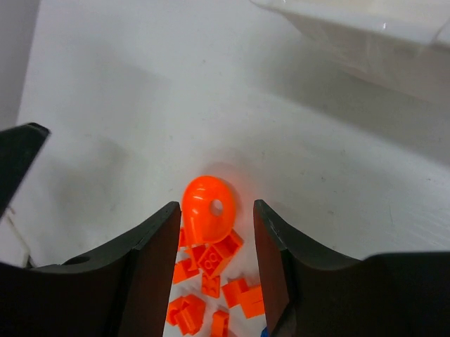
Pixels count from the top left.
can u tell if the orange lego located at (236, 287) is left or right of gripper right
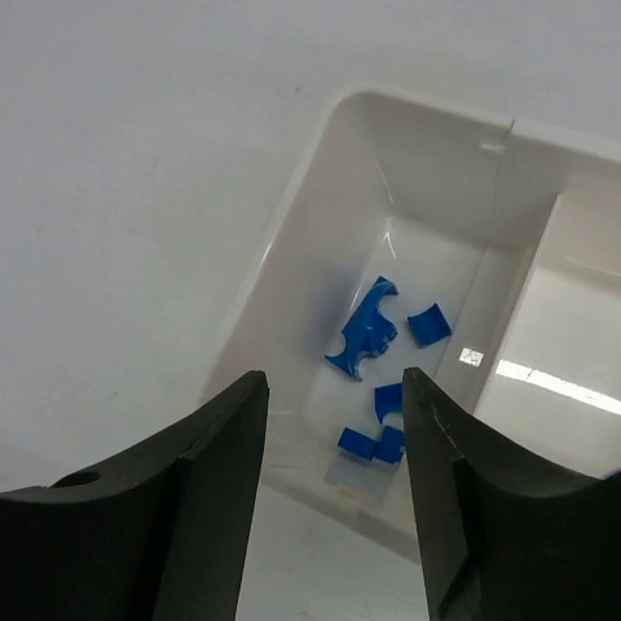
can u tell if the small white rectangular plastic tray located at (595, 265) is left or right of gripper right
